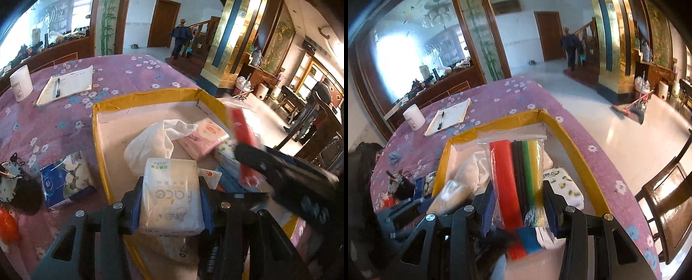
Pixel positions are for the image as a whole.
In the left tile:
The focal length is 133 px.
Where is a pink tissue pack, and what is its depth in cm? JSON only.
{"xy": [204, 137], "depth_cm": 19.2}
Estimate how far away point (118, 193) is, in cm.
14.3
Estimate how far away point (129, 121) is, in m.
0.22
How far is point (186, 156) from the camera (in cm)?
18.3
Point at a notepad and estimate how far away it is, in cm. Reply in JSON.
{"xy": [66, 85], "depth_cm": 26.1}
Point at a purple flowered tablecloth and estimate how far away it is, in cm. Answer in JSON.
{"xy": [64, 125], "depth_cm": 18.5}
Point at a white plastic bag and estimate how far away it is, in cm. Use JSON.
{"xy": [150, 142], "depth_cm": 15.1}
